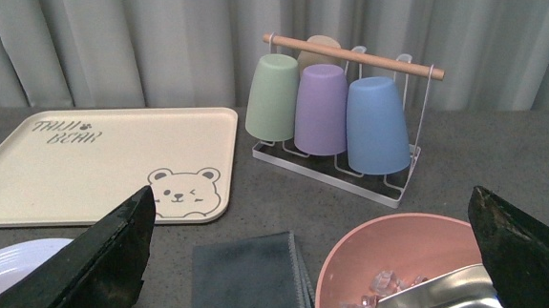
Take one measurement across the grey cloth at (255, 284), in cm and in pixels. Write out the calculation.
Physical size ≈ 12.2 cm
Opposite edges: (193, 288), (309, 282)
Size in pixels = √((309 - 193)² + (288 - 282)²) = 116 px
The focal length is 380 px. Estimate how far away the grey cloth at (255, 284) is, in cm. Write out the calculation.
Depth = focal length × physical size / size in pixels = 380 × 12.2 / 116 = 40.0 cm
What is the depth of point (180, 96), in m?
0.731
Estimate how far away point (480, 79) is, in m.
0.721
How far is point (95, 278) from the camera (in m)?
0.073
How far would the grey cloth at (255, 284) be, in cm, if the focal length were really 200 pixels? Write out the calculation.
Depth = focal length × physical size / size in pixels = 200 × 12.2 / 116 = 21.0 cm
